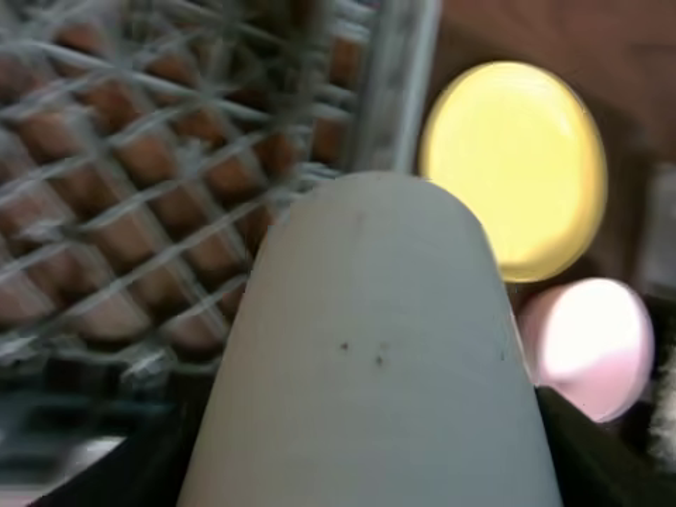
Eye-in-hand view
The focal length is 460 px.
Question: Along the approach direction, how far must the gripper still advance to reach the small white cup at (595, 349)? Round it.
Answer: 0.28 m more.

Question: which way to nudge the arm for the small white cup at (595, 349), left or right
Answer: My answer: right.

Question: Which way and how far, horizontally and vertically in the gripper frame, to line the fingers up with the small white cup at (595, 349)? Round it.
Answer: The gripper should go 0.22 m to the right and 0.20 m down.

